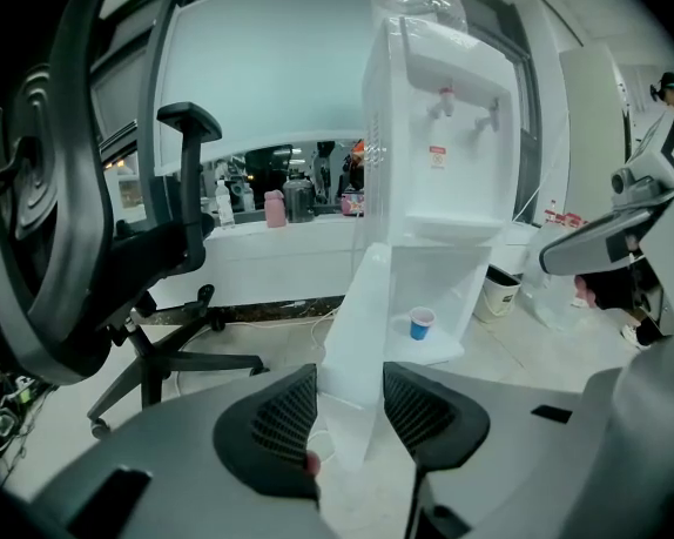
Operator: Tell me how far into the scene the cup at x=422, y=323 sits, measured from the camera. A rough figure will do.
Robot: 44 centimeters
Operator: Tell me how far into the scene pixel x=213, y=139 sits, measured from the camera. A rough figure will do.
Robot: 35 centimeters
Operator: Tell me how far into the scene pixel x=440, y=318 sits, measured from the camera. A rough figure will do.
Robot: 51 centimeters
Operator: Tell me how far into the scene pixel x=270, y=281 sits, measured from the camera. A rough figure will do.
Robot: 65 centimeters
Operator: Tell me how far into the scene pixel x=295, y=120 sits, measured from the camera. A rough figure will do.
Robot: 71 centimeters
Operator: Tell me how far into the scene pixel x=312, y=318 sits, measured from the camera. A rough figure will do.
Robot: 71 centimeters
